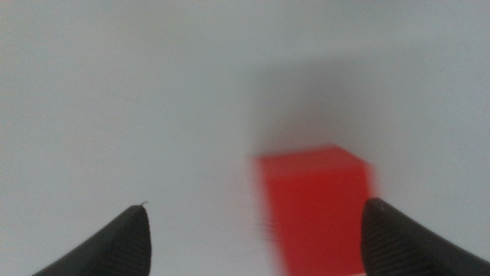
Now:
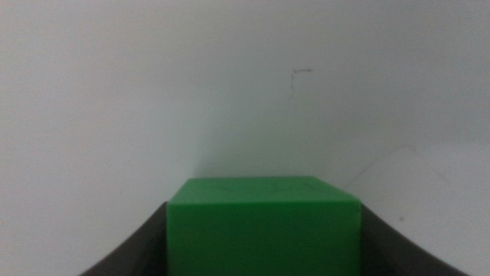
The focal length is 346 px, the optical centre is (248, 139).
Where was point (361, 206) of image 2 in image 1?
on the gripper
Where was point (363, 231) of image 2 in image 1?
on the gripper
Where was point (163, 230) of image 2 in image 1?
on the gripper
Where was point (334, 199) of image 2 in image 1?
on the gripper
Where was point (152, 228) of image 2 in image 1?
on the gripper
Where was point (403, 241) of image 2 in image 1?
on the gripper
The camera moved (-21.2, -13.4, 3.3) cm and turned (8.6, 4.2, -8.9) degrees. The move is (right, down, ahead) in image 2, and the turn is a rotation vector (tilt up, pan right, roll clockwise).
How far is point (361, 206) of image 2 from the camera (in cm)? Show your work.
Same point in image 1: it moves with the camera, so can't triangulate
Estimated depth ≈ 10.8 cm
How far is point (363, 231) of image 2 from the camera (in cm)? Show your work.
Same point in image 1: it moves with the camera, so can't triangulate
Estimated depth ≈ 9.4 cm
